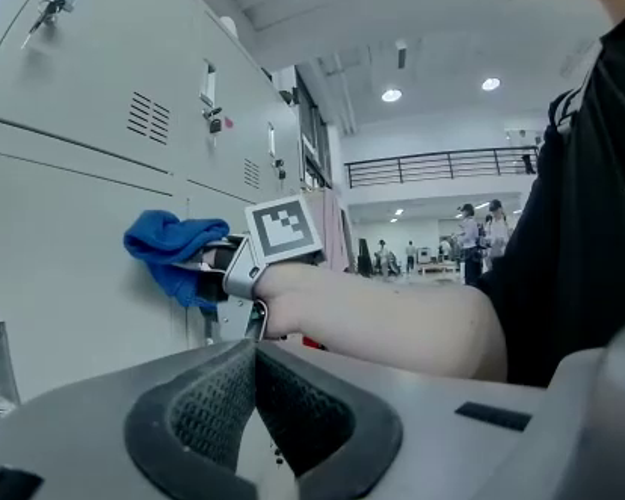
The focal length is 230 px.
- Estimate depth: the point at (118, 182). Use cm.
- 19.4 centimetres
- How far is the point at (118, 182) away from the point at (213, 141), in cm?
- 21.7 centimetres
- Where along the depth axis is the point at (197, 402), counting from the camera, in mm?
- 63 millimetres
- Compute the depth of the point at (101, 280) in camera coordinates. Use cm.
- 17.8 centimetres
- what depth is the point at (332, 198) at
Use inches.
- 62.5 inches
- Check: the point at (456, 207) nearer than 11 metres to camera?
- Yes
